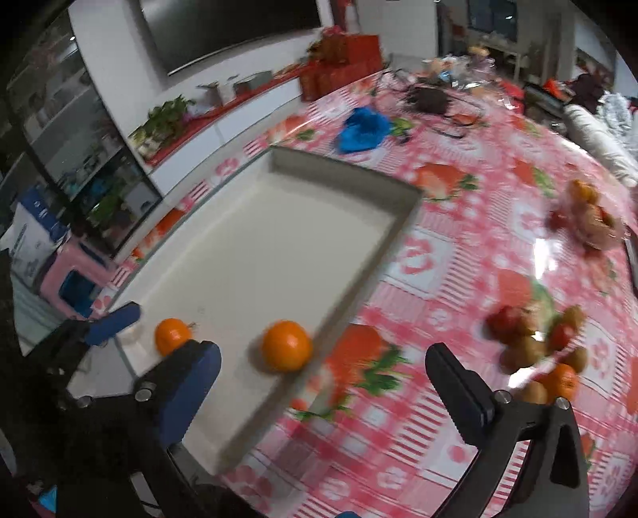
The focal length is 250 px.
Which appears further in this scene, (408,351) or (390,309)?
(390,309)

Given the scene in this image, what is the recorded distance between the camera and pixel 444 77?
63.3 centimetres

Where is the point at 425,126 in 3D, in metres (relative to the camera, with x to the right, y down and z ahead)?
(0.174, -0.245, 0.331)

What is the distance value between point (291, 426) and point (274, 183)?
26.4cm

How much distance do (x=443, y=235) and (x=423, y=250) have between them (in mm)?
29

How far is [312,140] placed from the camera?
1.118 ft

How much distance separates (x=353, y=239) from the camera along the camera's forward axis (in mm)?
224

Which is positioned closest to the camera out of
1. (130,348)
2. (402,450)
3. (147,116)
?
(402,450)

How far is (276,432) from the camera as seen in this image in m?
0.147

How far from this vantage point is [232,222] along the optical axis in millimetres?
263

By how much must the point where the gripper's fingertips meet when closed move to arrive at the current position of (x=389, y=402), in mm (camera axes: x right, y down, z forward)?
(46, 53, 19)

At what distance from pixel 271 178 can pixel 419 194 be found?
0.184 metres

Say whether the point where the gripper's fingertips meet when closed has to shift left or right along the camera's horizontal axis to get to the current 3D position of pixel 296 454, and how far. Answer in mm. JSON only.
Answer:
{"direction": "left", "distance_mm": 18}

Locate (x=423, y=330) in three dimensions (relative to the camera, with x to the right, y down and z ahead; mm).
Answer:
(77, 44, 171)

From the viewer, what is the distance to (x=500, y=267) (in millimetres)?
185

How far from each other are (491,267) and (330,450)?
0.201 metres

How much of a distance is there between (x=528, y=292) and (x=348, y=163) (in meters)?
0.221

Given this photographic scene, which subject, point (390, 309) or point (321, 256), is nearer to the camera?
point (390, 309)

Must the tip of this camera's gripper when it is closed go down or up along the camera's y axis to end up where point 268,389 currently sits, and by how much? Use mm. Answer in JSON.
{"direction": "down", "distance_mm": 49}

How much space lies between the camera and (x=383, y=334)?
175 mm

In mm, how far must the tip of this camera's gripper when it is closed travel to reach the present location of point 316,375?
54

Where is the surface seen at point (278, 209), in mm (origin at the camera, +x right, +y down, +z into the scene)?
(-47, -70, 262)

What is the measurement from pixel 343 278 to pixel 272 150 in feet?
0.654

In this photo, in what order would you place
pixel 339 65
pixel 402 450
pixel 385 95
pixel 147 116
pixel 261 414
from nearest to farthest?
pixel 402 450 < pixel 261 414 < pixel 385 95 < pixel 147 116 < pixel 339 65

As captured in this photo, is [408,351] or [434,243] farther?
[434,243]

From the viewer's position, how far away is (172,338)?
0.529 ft

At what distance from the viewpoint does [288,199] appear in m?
0.268
